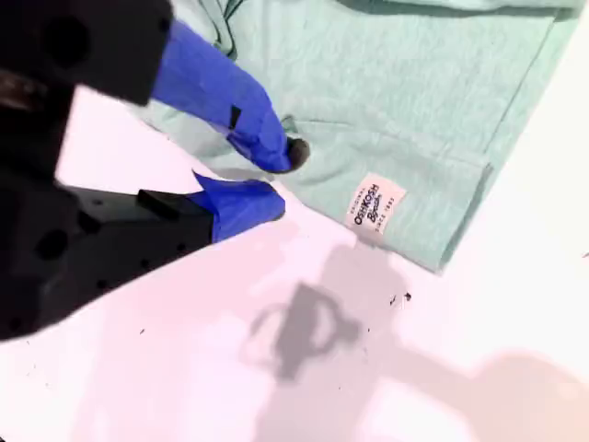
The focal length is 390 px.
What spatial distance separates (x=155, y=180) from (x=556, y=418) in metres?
0.222

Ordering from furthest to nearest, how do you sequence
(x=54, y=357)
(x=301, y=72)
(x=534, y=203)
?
(x=54, y=357) → (x=301, y=72) → (x=534, y=203)

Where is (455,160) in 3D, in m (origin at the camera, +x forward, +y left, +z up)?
(0.148, -0.052, 0.021)

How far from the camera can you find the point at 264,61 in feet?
0.681

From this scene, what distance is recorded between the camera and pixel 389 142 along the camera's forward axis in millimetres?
164

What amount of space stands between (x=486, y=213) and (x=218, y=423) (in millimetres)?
177

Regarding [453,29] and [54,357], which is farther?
[54,357]

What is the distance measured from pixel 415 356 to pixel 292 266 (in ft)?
0.216

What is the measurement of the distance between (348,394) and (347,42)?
17.1 cm

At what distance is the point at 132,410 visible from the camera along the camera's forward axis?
0.809 ft

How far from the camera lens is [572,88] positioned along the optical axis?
12.5 centimetres

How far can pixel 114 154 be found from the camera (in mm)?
259

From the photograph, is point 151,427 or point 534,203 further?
point 151,427

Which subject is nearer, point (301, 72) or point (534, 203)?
point (534, 203)

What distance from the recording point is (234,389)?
20.4 centimetres

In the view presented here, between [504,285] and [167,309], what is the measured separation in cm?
18.1

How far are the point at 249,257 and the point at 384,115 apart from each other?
97 mm

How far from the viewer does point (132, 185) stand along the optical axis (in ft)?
0.817

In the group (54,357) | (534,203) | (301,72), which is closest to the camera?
(534,203)

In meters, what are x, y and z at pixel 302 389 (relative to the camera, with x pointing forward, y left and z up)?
(0.181, 0.006, -0.088)

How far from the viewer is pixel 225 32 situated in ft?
0.703

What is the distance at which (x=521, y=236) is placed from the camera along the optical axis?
13.0 cm

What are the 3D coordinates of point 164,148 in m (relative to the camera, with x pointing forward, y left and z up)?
(0.232, 0.088, 0.041)
